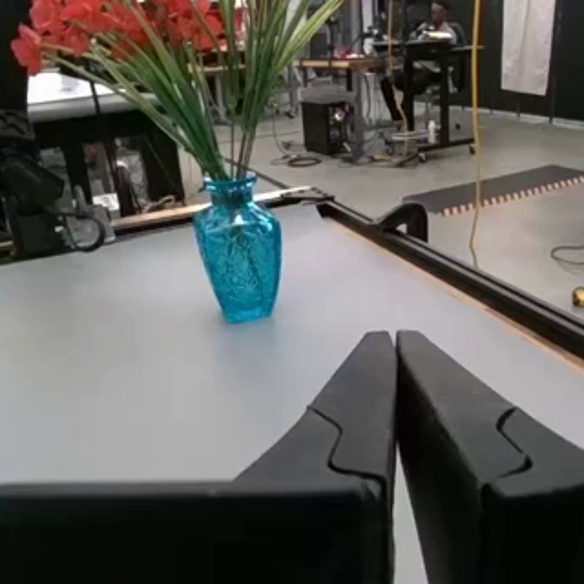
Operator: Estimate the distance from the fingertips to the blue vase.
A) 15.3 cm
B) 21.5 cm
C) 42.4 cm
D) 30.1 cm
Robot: C) 42.4 cm
